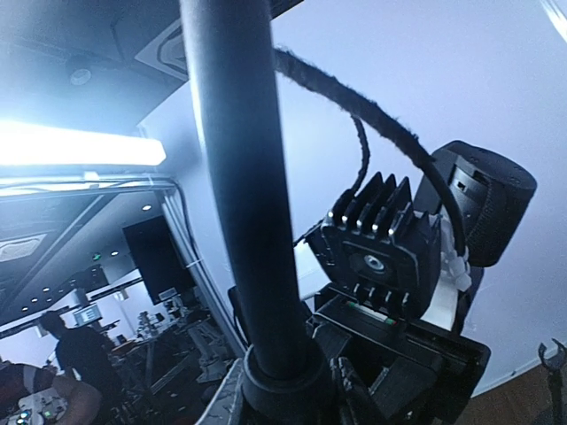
Tell me if the surface at (128, 336) is farther away than the surface at (463, 99).
A) Yes
B) No
A

Figure out whether the surface at (116, 339) or the surface at (189, 161) is nearer the camera.
A) the surface at (116, 339)
B) the surface at (189, 161)
B

please estimate depth for the surface at (155, 318)
A) 6778 millimeters
B) 13365 millimeters
C) 3438 millimeters
D) 1743 millimeters
C

Does the surface at (192, 141) fall at a range of less than 900 millimeters from the camera?
A) Yes
B) No
A

Checking: how far is the surface at (189, 161) from the surface at (128, 336)?
A) 1634 millimeters
B) 3272 millimeters
C) 816 millimeters
B

quick q: the surface at (299, 200) under 430 millimeters from the cam?
A) Yes
B) No
B

I want to know how far the surface at (116, 339) is from the surface at (299, 200).
A) 8920 millimeters
B) 2027 millimeters
C) 5443 millimeters
D) 3321 millimeters
D

